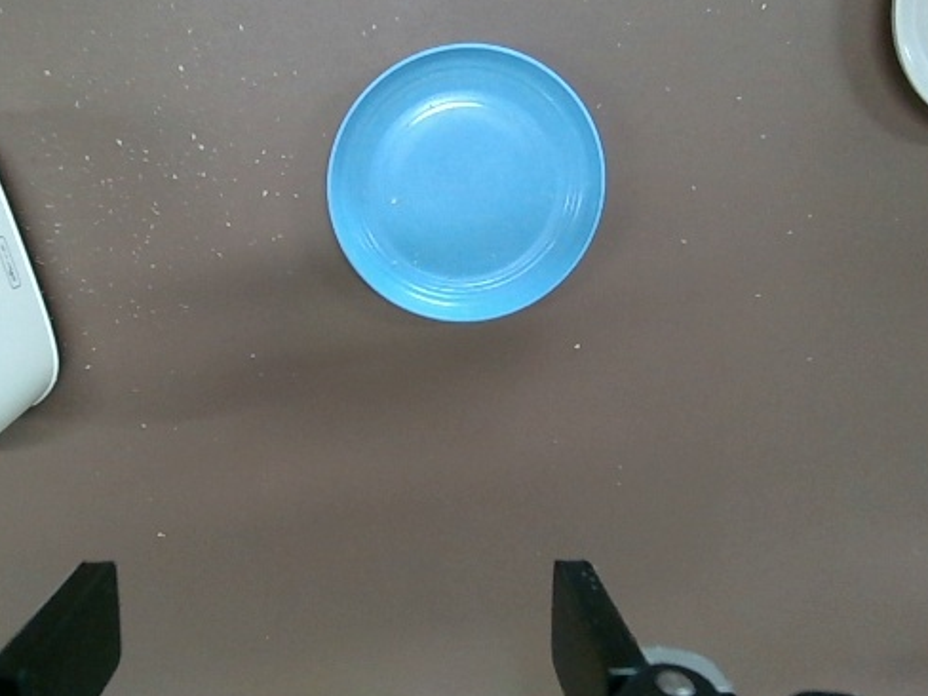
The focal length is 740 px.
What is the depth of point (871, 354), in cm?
59.2
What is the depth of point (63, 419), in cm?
59.0
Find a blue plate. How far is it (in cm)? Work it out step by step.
Location: (464, 168)
Edges: (465, 44), (465, 320)
Size in pixels = 320 − 44 = 276 px
Real size ≈ 19.6 cm
Depth = focal length × real size / size in pixels = 740 × 19.6 / 276 = 52.6 cm
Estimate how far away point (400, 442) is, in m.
0.603
